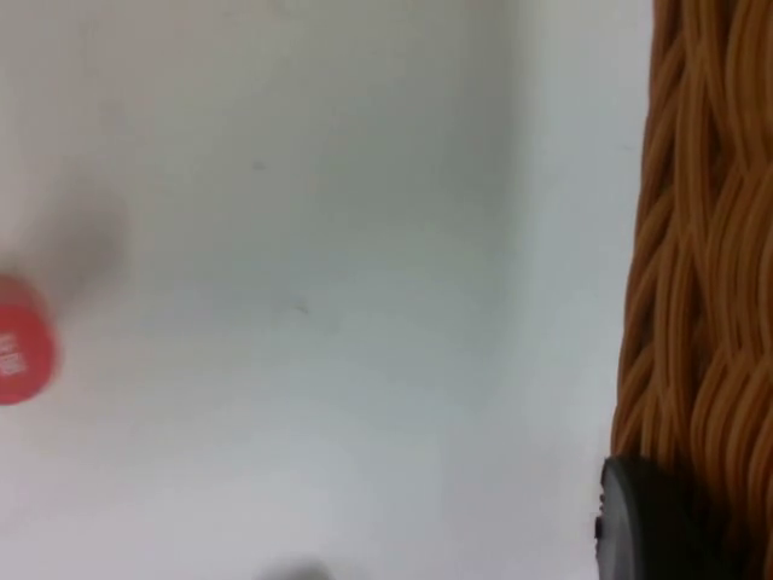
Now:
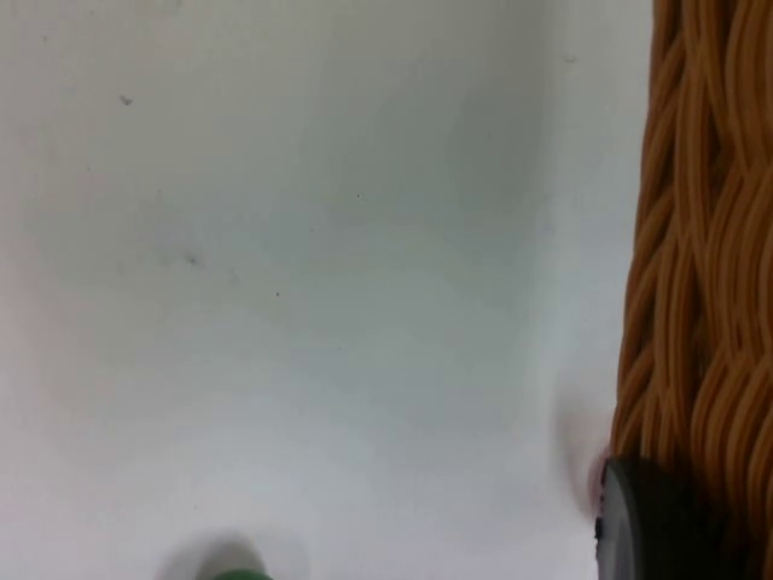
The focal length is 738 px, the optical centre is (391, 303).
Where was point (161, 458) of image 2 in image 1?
[258, 487]
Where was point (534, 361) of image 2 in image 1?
[582, 420]
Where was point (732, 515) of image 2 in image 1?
on the gripper
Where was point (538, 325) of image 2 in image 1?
[588, 387]
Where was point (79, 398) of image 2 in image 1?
[197, 427]
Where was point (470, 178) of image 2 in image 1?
[542, 250]
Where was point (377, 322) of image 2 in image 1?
[452, 374]
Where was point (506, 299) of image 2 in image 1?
[563, 361]
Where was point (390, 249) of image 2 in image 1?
[469, 310]
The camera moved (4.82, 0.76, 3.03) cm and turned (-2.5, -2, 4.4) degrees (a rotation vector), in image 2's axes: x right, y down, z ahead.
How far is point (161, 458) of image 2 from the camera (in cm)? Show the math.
In image 1: (258, 487)
Lens distortion: small
With the camera's turn undone = (258, 487) rotated by (2.5, 2, -4.4) degrees = (299, 461)
Disparity in x = 299 - 161 = 138 px
Pixels from centre = 299 - 391 = -92 px
Depth = (focal length × move right - pixels from centre × move ahead) / disparity = (738 × 4.82 - (-92) × 3.03) / 138 = (3557.16 - (-278.76)) / 138 = 3835.92 / 138 = 27.8 cm
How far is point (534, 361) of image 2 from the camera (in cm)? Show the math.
In image 1: (582, 420)
Lens distortion: small
With the camera's turn undone = (582, 420) rotated by (2.5, 2, -4.4) degrees = (616, 372)
Disparity in x = 616 - 534 = 82 px
Pixels from centre = 616 - 391 = 225 px
Depth = (focal length × move right - pixels from centre × move ahead) / disparity = (738 × 4.82 - 225 × 3.03) / 82 = (3557.16 - 681.75) / 82 = 2875.41 / 82 = 35.1 cm
